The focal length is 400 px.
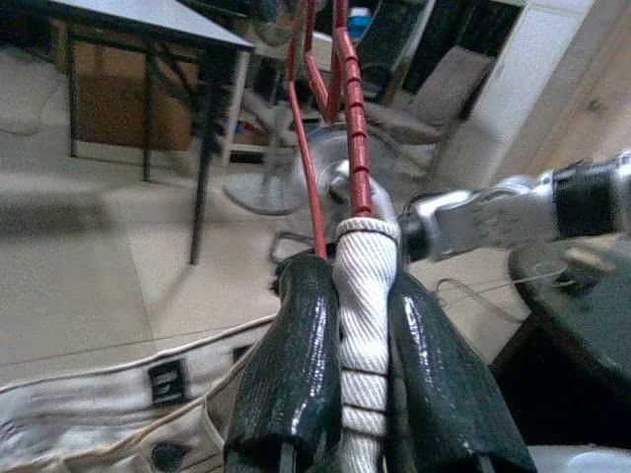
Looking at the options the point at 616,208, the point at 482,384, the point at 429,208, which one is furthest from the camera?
the point at 429,208

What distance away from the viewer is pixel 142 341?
100.9 centimetres

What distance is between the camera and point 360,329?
7.3 centimetres

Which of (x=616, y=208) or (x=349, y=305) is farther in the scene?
(x=616, y=208)

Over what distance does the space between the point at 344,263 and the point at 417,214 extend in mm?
324

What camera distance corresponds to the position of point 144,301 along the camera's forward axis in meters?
1.099

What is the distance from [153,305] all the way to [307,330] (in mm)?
1137

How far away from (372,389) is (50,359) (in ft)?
3.540

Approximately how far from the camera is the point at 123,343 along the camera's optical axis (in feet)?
3.249

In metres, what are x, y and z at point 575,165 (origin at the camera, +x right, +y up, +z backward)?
(0.222, 0.062, -0.343)

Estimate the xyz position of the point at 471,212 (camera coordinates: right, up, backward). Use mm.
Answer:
(141, 22, -368)

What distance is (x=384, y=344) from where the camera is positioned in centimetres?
7.1

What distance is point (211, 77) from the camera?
3.389ft

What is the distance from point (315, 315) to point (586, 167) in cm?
35.0

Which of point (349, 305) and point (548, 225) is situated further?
point (548, 225)

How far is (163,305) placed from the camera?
1106mm

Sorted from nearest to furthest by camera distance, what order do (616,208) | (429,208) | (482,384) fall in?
(482,384) → (616,208) → (429,208)

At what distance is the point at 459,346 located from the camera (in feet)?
0.216

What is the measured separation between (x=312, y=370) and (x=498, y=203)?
33.6cm

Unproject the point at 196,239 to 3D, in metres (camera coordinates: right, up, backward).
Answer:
(-0.377, -0.010, -1.230)

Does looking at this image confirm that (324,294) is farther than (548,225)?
No

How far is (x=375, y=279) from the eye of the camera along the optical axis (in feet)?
0.252
